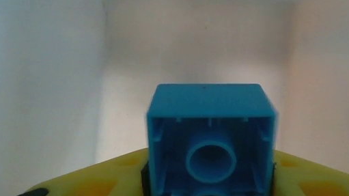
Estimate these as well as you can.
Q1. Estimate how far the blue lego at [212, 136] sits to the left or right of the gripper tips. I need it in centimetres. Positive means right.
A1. 0.1

